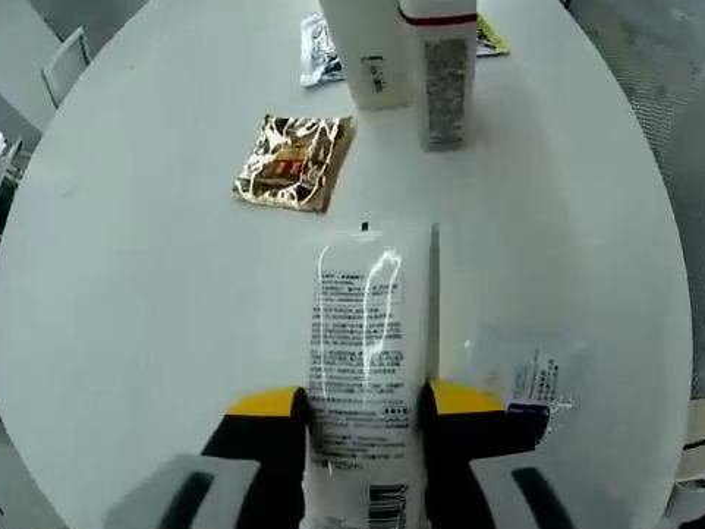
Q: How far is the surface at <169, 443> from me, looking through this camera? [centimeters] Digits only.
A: 14
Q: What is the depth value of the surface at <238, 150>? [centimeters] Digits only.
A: 19
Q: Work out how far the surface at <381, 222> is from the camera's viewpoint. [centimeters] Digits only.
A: 15
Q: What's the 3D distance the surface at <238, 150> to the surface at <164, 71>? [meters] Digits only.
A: 0.25
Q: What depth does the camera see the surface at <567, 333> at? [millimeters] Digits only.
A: 114
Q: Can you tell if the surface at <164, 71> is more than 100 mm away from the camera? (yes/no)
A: Yes
